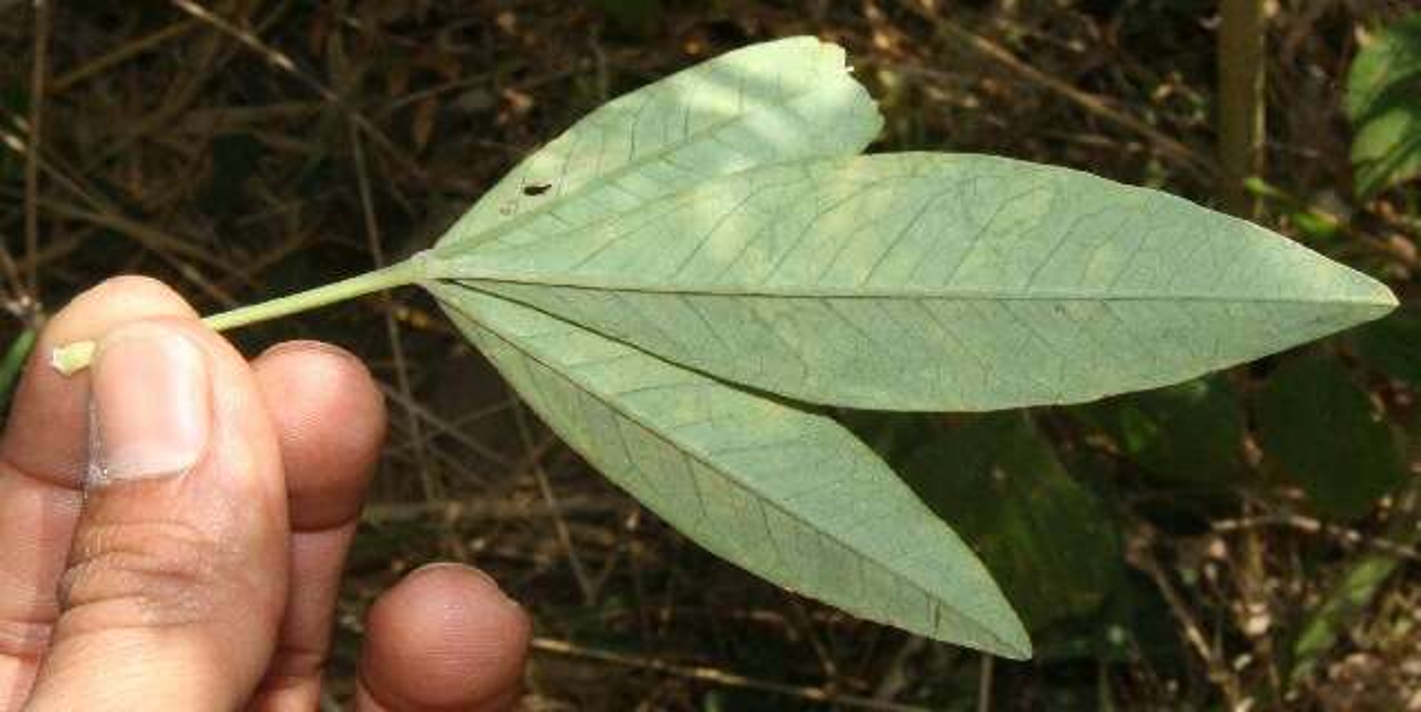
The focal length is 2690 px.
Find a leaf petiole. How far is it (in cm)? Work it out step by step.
Pixel: (276, 305)
Edges: (54, 363), (428, 265)
Size in pixels = sqrt((428 - 54)**2 + (363 - 265)**2) = 387 px
True size ~ 4.2 cm
Depth = focal length * true size / size in pixels = 2690 * 4.2 / 387 = 29.2 cm
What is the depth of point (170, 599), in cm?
28.9
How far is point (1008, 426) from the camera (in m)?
0.354
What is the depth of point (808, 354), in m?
0.277
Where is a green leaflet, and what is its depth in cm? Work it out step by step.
Pixel: (932, 281)
Edges: (432, 268), (1393, 301)
Size in pixels = sqrt((1393 - 432)**2 + (301 - 268)**2) = 962 px
True size ~ 9.8 cm
Depth = focal length * true size / size in pixels = 2690 * 9.8 / 962 = 27.4 cm
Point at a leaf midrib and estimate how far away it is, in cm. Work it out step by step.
Pixel: (881, 292)
Edges: (441, 279), (1388, 305)
Size in pixels = sqrt((1388 - 441)**2 + (305 - 279)**2) = 947 px
True size ~ 10.3 cm
Depth = focal length * true size / size in pixels = 2690 * 10.3 / 947 = 29.3 cm
